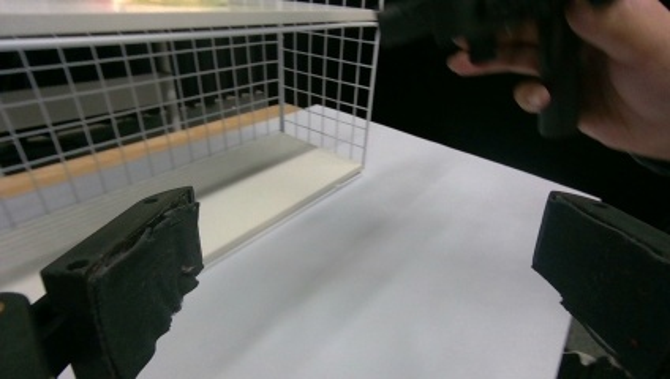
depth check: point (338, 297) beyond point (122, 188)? no
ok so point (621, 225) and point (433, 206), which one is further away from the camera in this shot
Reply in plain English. Of point (621, 225) and point (433, 206), the one sitting further away is point (433, 206).
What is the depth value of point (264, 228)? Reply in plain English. From the lens, point (264, 228) is about 13.5 inches away.
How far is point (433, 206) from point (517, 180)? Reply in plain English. Straight-line distance, point (433, 206) to point (517, 180): 6.2 inches.
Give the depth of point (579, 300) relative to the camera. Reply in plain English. In this image, the depth of point (579, 300) is roughly 3.0 inches.
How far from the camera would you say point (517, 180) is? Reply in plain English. The z-distance from the camera to point (517, 180) is 18.9 inches.
